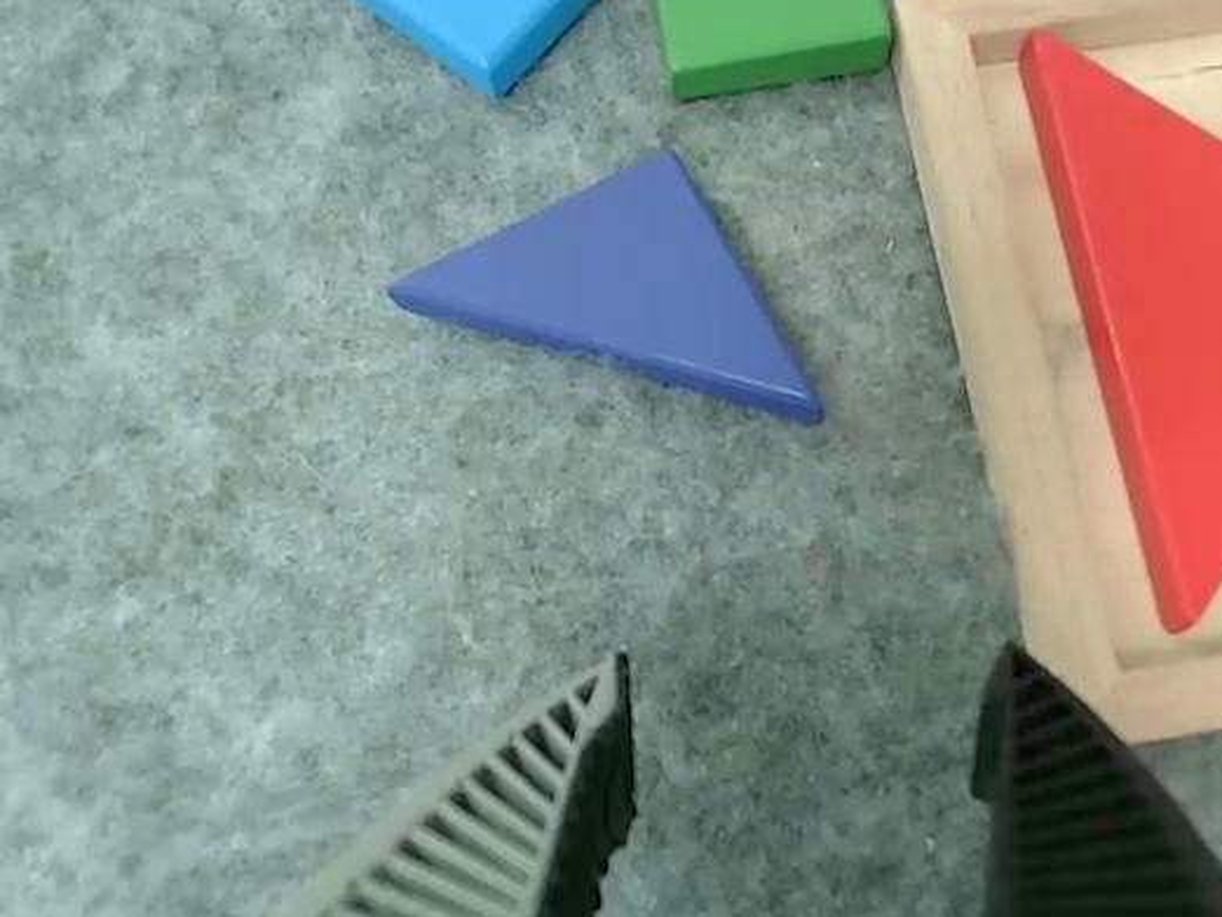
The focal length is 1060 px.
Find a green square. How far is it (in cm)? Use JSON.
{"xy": [763, 29], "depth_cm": 13.8}
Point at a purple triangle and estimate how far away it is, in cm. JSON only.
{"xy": [622, 289], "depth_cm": 12.8}
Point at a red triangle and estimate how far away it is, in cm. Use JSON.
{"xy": [1197, 310], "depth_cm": 12.8}
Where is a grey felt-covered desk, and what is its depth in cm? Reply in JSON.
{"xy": [284, 571], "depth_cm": 12.4}
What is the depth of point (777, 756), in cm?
11.7
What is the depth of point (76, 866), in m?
0.115
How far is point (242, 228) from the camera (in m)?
0.133
